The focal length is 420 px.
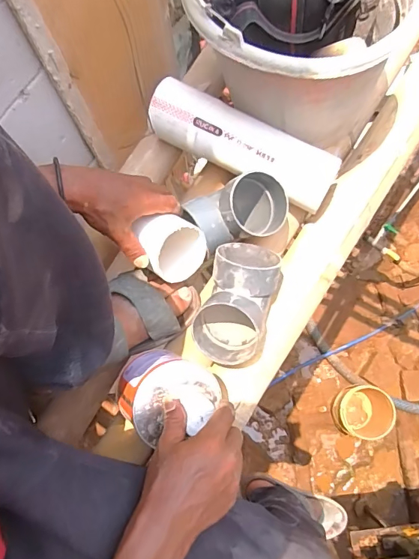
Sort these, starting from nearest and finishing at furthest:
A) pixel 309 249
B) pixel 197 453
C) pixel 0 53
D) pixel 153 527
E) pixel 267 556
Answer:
1. pixel 153 527
2. pixel 197 453
3. pixel 267 556
4. pixel 0 53
5. pixel 309 249

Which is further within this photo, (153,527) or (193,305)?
(193,305)

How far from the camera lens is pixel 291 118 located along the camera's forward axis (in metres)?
0.56

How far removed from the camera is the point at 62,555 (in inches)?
13.59

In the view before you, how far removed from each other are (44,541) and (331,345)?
269.0cm

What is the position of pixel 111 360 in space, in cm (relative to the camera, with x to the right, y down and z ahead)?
(-12.1, 10.3, 52.7)

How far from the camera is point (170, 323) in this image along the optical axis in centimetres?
54.4

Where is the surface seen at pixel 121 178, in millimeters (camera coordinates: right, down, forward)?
(-96, -109, 484)

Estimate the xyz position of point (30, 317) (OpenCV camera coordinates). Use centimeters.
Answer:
(-11.7, 2.6, 28.3)

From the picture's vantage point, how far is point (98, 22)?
1.951 ft

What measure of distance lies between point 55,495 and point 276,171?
437 millimetres

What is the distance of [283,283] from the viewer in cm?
58.2

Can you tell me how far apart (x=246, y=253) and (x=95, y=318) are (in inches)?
9.25

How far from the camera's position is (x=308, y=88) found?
493 millimetres

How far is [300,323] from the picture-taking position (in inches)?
22.62

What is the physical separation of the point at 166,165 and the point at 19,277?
46.1 cm

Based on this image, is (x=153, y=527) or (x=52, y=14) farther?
(x=52, y=14)

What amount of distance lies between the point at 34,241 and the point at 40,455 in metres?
0.18

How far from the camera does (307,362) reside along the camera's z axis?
2.84 metres

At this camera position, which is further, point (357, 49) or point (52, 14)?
point (52, 14)

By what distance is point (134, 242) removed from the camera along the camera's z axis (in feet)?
1.64

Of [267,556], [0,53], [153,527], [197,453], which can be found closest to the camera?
[153,527]
